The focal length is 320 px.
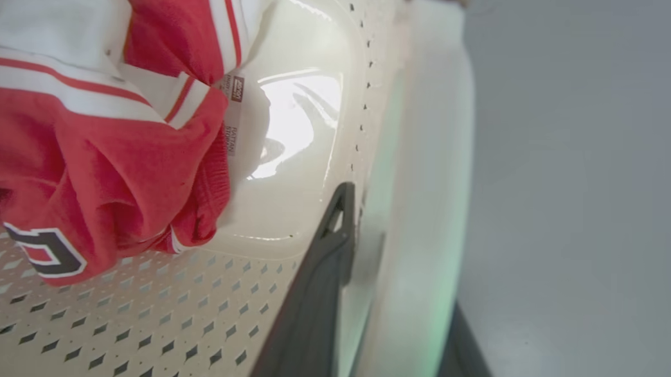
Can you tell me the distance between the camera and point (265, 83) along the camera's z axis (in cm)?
23.3

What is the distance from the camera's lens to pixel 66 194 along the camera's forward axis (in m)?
0.16

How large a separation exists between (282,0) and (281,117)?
80 mm

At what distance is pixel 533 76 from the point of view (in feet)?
0.93

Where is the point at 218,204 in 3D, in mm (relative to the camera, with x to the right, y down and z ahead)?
(-80, 11, 226)

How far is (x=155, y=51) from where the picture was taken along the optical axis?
18.6cm

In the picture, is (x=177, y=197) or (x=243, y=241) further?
(x=243, y=241)

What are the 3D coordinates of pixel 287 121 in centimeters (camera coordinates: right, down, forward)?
(-3.6, -5.1, 23.9)

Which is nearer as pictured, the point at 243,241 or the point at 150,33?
the point at 150,33

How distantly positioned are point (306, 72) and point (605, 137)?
0.30 meters

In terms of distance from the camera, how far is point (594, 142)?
0.29m

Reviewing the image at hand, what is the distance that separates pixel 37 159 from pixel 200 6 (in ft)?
0.39

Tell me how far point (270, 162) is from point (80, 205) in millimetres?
116

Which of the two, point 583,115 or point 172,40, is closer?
point 172,40

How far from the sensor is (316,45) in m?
0.23

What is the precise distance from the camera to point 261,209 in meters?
0.25

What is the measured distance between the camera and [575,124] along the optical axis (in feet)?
0.96

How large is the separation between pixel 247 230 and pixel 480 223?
0.23 meters

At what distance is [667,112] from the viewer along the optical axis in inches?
10.69

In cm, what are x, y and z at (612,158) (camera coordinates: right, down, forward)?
(27.8, -2.9, 29.0)

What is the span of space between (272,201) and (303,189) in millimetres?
26
